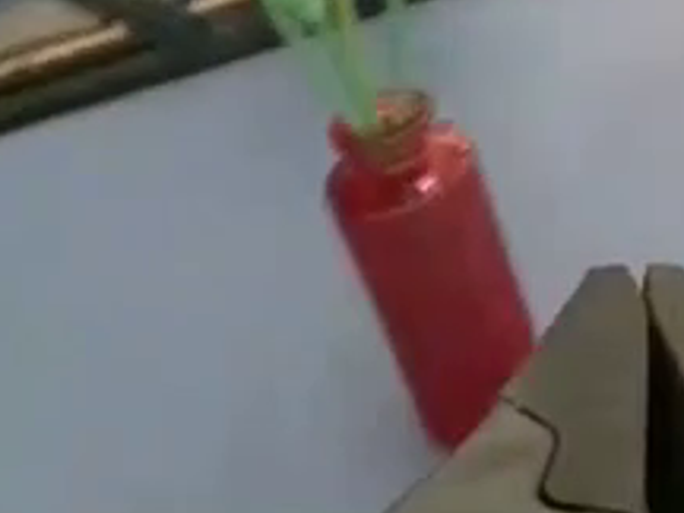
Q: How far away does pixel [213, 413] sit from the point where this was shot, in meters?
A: Approx. 0.435 m
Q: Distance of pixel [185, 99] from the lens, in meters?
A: Approx. 0.694 m
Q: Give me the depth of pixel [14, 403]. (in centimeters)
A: Approx. 48.7 cm
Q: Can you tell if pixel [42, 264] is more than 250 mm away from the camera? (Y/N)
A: Y
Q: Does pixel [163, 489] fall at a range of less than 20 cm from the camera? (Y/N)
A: N
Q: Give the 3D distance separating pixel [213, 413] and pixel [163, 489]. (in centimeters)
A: Approx. 3.7 cm
